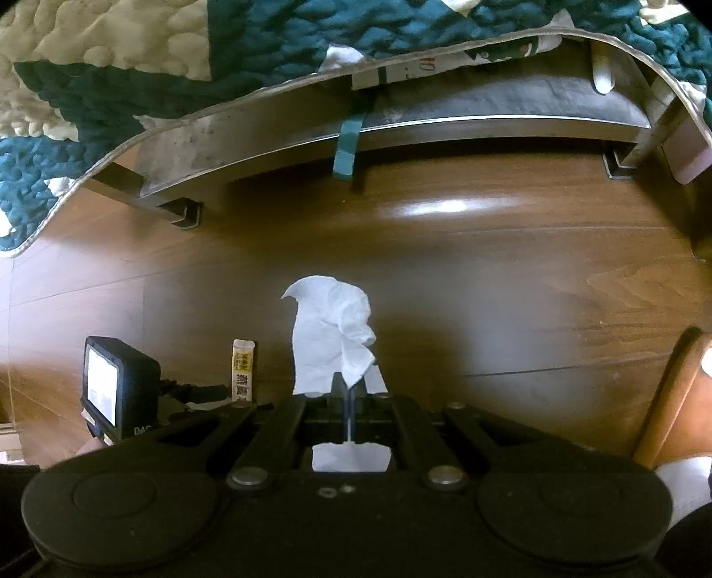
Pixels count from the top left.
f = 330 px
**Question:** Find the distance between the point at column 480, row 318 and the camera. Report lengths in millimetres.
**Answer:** It's about 301 mm away.

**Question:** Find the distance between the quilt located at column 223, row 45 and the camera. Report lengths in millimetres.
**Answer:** It's about 118 mm away.

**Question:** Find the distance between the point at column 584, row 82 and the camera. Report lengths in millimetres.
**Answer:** It's about 184 mm away.

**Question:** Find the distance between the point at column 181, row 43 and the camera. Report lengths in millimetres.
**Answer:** It's about 108 mm away.

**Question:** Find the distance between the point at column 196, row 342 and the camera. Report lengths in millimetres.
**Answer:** It's about 393 mm away.

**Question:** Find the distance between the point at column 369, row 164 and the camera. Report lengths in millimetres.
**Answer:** It's about 348 mm away.

